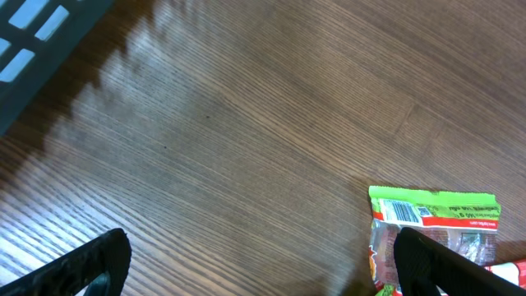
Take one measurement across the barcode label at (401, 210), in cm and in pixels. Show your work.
Real size ~ 2.0 cm
Edges: (400, 222), (402, 201)
Size in pixels = sqrt((402 - 400)**2 + (222 - 201)**2) = 21 px
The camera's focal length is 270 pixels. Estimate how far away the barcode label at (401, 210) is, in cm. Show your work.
Distance from the camera = focal length * real size / size in pixels = 270 * 2.0 / 21 = 25.7 cm
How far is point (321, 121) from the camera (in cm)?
25.1
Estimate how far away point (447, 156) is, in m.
0.264
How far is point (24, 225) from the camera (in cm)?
22.4
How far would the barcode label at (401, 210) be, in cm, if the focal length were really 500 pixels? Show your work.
Distance from the camera = focal length * real size / size in pixels = 500 * 2.0 / 21 = 47.6 cm
